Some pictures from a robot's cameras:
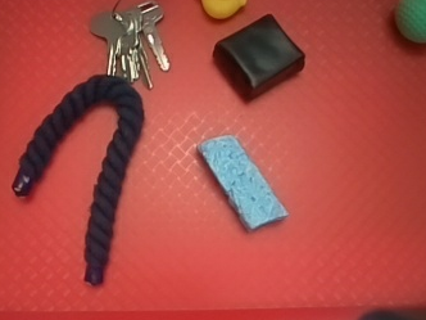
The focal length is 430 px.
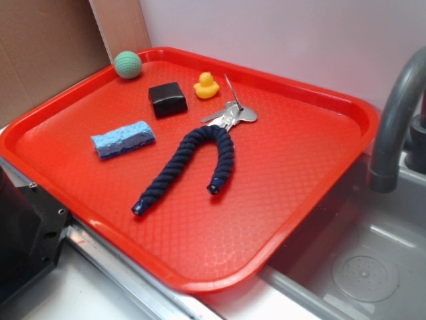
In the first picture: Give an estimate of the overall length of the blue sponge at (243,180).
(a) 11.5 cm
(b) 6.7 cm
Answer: b
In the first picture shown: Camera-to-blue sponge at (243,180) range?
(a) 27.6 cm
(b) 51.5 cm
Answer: a
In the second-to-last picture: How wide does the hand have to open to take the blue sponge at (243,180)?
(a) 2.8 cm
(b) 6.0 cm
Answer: a
